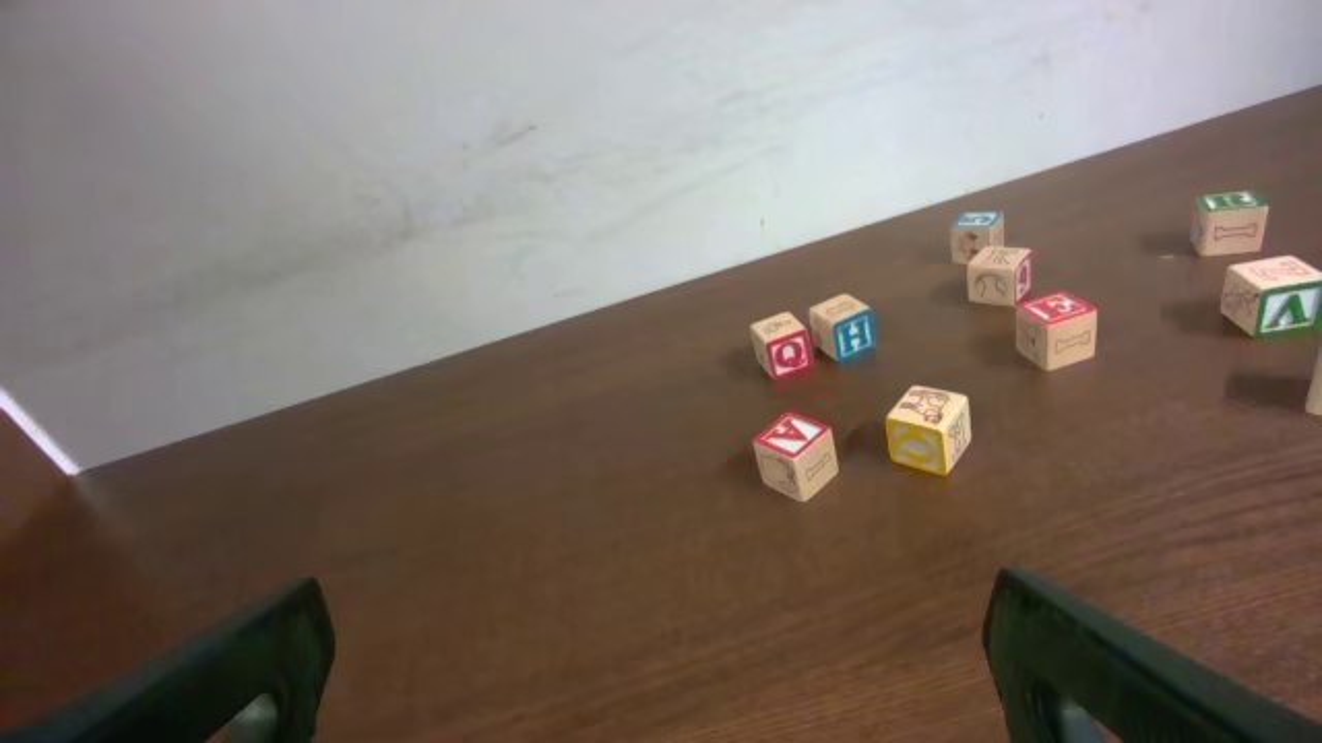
From where this photo was taken, how far away is the pale tan block at column 796, row 442 (cm)?

34.1

Is the pale tan block at column 796, row 442 small enough across to fit a 8.5 cm opening? True or false?

true

